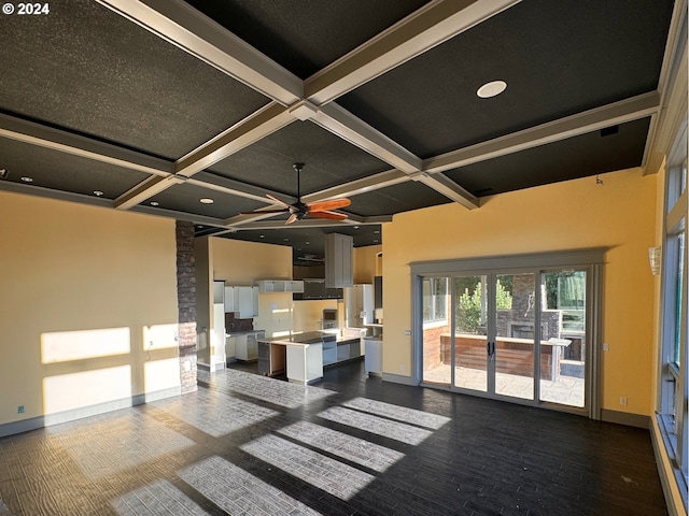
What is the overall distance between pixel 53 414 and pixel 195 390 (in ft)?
6.98

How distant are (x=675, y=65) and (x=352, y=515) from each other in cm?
418

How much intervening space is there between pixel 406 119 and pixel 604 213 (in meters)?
3.58

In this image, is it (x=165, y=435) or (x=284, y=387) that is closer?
(x=165, y=435)

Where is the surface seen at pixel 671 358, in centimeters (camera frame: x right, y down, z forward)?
(348, 107, 358)

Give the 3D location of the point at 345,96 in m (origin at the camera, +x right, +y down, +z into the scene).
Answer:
(0.00, -1.39, 2.88)

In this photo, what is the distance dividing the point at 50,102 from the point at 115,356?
432 cm

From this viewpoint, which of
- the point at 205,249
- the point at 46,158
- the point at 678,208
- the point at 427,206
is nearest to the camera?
the point at 678,208

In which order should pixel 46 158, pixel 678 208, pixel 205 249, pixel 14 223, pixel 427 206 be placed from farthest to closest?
pixel 205 249
pixel 427 206
pixel 14 223
pixel 46 158
pixel 678 208

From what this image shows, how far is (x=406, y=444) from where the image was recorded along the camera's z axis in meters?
4.13

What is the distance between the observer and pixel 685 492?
246 centimetres

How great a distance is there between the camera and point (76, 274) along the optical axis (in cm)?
536

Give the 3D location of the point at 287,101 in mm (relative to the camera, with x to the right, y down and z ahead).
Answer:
(-453, -1255, 2697)

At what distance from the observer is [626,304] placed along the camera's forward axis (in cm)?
466

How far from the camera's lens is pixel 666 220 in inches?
139

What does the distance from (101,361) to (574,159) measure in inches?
300

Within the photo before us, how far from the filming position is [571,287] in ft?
17.1

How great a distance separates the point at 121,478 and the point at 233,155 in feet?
12.2

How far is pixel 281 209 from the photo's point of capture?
4.49 metres

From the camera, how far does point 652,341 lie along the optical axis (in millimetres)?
4406

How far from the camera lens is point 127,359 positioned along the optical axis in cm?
581

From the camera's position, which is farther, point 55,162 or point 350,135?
point 55,162
